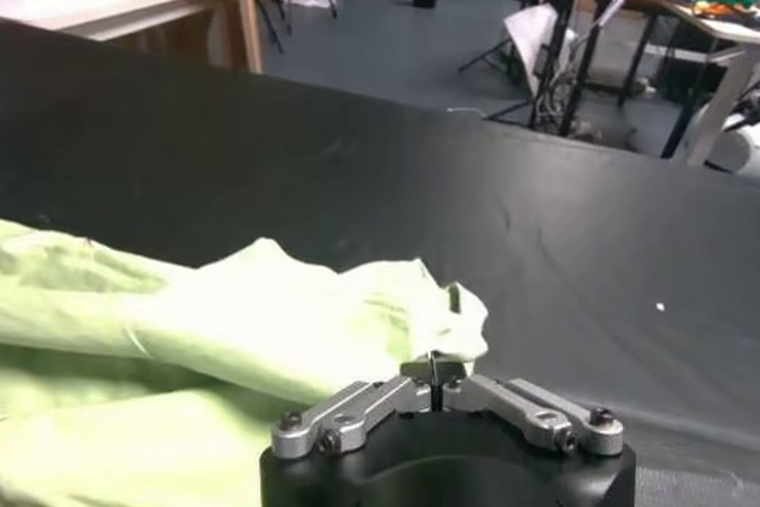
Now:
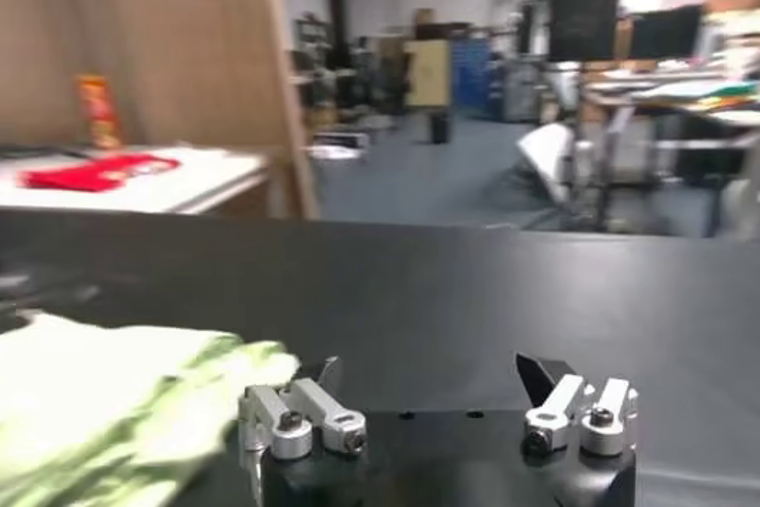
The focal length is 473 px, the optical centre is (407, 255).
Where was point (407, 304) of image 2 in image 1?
[307, 177]
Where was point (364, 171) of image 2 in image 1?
[334, 25]
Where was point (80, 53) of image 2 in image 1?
out of view
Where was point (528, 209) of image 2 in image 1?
[498, 97]
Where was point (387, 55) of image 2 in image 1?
out of view
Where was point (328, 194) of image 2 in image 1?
[289, 45]
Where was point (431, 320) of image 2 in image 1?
[328, 198]
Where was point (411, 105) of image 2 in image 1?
out of view
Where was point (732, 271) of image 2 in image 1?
[653, 191]
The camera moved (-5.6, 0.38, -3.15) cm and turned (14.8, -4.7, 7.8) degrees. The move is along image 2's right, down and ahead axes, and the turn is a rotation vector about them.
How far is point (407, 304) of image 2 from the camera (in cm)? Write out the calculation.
In image 1: (307, 177)
Lens distortion: small
Corrected for the turn = (307, 177) rotated by (-14.8, 4.7, -7.8) degrees = (346, 311)
Parallax in x = 346 − 407 = -61 px
Pixels from centre = 346 − 407 = -61 px
Depth = (focal length × move right − pixels from centre × move ahead) ÷ parallax = (473 × (-5.6) − (-61) × (-3.15)) ÷ (-61) = (-2648.8 − 192.15) ÷ (-61) = -2840.95 ÷ (-61) = 46.6 cm
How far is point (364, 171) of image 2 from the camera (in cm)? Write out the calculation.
In image 1: (334, 25)
Lens distortion: small
Corrected for the turn = (334, 25) rotated by (-14.8, 4.7, -7.8) degrees = (358, 171)
Parallax in x = 358 − 364 = -6 px, too small to triangulate
Depth ≈ 429.7 cm
